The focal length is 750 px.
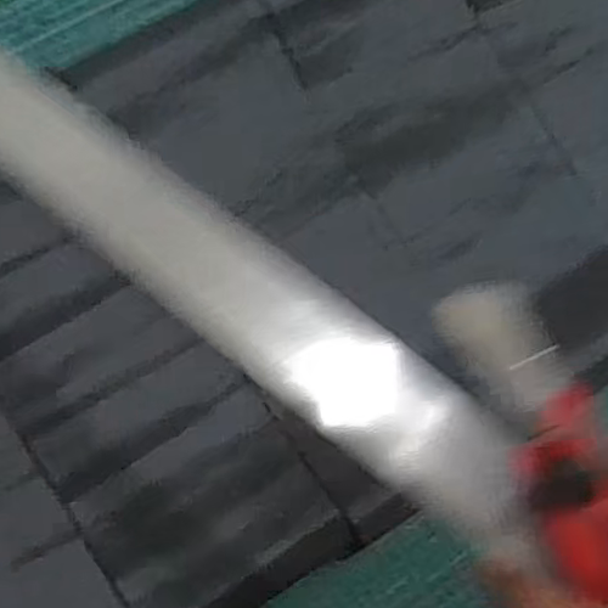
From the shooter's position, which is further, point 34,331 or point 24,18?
point 24,18

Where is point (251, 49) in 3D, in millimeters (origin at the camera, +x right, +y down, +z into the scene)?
(-39, -169, 553)

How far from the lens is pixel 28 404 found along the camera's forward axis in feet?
1.514

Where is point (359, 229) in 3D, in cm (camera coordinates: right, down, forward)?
(3.6, -4.7, 54.4)

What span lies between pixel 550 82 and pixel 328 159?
178 millimetres

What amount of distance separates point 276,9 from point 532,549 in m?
0.417

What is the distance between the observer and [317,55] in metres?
0.562

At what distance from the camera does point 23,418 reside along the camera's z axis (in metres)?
0.458

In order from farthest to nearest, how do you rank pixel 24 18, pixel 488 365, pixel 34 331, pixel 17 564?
pixel 24 18 → pixel 34 331 → pixel 17 564 → pixel 488 365

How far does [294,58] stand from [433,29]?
0.105 m

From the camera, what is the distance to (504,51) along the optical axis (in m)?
0.603

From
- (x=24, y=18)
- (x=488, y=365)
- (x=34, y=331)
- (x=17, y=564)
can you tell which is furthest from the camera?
(x=24, y=18)

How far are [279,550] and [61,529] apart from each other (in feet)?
0.451

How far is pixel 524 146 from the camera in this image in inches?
23.13

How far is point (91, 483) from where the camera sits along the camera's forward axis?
451 millimetres

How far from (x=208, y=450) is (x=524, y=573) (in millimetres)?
234

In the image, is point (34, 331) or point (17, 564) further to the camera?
point (34, 331)

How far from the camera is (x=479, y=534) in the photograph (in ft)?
0.992

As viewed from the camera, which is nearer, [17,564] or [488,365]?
[488,365]

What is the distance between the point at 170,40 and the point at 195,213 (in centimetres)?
24.9

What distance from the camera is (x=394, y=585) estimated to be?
0.488 m

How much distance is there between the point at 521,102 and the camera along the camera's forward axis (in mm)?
595

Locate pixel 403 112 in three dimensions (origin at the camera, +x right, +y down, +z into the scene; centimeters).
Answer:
(6.7, -12.8, 57.0)
